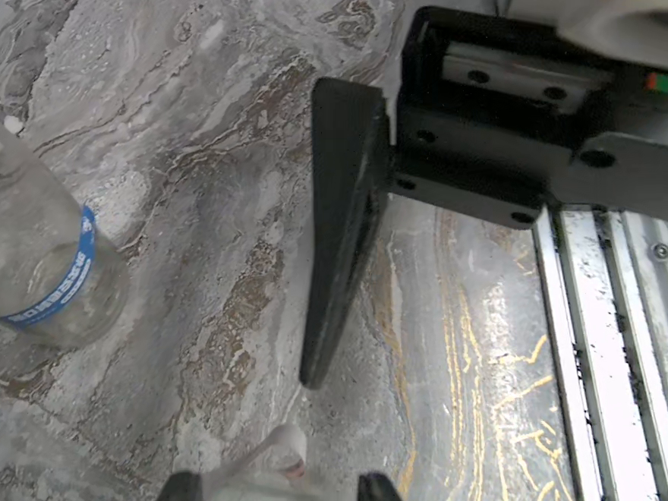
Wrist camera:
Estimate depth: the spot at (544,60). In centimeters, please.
Maybe 13.5 centimeters.

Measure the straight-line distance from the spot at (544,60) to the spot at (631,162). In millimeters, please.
The distance is about 32 millimeters.

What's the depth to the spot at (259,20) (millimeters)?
Approximately 428 millimeters.

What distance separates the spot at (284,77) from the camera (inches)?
That's 16.0 inches.

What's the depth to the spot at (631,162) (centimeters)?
Close to 13.2 centimeters.

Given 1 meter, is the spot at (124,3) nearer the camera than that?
yes

